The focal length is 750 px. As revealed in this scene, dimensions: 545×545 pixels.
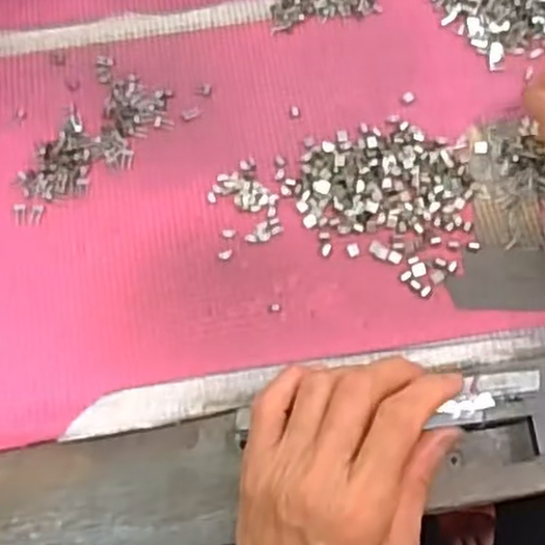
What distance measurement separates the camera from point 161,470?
0.390 m

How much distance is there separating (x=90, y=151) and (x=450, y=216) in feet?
0.656

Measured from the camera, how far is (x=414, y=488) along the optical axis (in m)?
0.343

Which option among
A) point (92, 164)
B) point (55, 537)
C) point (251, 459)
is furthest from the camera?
point (92, 164)

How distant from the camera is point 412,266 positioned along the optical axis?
1.281ft

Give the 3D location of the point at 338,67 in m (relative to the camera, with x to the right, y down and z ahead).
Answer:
(0.039, -0.121, 0.434)

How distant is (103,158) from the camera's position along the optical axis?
16.75 inches

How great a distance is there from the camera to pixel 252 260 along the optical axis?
404mm

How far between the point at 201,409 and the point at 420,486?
4.44 inches

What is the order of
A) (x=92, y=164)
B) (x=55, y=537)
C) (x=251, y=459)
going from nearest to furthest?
1. (x=251, y=459)
2. (x=55, y=537)
3. (x=92, y=164)

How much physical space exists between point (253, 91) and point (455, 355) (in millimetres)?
187

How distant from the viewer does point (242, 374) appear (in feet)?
1.276

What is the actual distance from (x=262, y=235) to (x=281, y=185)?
0.030 meters

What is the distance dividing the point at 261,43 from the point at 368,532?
27.7 centimetres

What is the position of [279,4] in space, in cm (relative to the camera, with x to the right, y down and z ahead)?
(0.4, -16.1, 44.4)

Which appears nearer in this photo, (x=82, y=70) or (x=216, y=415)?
(x=216, y=415)

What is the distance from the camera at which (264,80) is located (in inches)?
17.11

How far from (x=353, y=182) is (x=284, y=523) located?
6.89 inches

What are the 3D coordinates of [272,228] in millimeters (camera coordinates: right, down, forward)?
(1, -24, 407)

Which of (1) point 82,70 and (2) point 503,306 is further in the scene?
(1) point 82,70

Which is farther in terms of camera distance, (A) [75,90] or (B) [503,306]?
(A) [75,90]

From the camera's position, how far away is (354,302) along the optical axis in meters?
0.393

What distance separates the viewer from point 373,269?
15.57 inches
